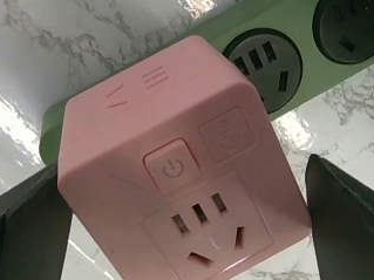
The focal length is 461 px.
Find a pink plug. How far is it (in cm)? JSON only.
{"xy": [183, 171], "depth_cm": 12.7}
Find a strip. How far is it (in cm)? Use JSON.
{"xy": [365, 7], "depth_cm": 19.0}
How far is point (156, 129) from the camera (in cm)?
12.3
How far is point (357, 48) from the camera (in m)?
0.194
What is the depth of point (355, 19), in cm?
19.1
